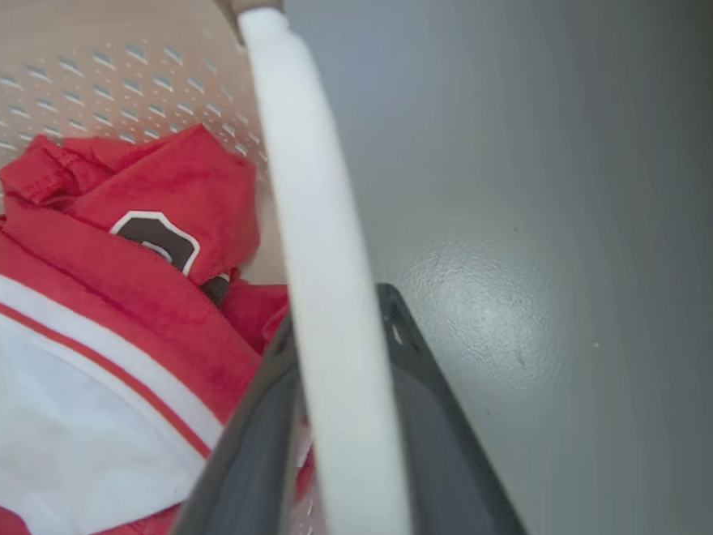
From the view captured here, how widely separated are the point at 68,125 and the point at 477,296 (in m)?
0.191

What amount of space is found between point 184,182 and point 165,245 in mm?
25

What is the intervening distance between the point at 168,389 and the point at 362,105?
0.163m

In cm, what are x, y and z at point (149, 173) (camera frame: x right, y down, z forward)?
(-7.9, -3.6, 14.6)

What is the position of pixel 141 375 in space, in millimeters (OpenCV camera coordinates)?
(-74, 37, 132)

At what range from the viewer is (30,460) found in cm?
13.9

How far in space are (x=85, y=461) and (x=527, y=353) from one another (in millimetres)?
189

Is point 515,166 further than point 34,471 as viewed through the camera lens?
Yes

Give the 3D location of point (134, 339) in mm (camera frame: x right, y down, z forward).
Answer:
(-77, 25, 134)

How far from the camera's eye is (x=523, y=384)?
192 millimetres

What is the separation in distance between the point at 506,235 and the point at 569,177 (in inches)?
1.58

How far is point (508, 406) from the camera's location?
0.193 metres

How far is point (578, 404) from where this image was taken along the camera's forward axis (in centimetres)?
18.8

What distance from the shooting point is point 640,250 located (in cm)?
18.7

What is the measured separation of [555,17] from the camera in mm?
197

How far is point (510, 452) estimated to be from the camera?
19.1cm

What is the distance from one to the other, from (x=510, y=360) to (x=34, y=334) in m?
0.196

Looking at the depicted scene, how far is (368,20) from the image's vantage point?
211 millimetres

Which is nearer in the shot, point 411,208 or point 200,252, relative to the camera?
point 200,252

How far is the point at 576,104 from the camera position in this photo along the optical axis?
19.4 cm

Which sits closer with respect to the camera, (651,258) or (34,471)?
(34,471)
